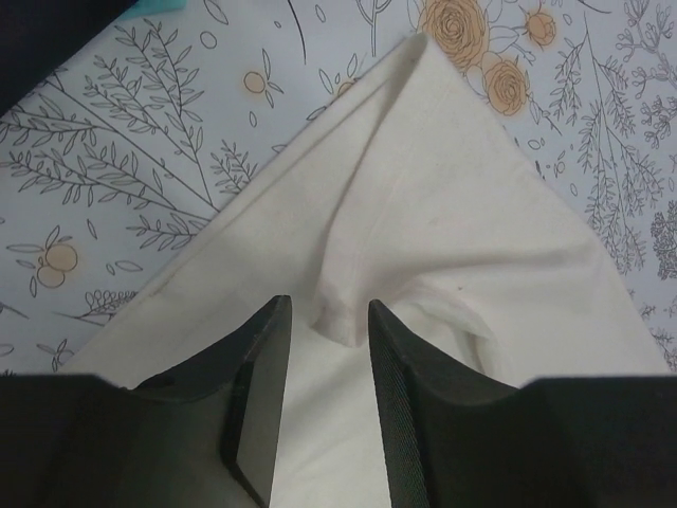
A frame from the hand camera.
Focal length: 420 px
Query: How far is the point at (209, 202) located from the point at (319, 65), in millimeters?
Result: 74 mm.
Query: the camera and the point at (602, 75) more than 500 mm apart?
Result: No.
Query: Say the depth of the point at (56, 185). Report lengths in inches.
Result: 5.6 in.
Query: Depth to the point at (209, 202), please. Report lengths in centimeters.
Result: 16.3 cm.
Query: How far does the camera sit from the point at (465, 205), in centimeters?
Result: 20.6 cm.
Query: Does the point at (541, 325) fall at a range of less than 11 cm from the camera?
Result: No.
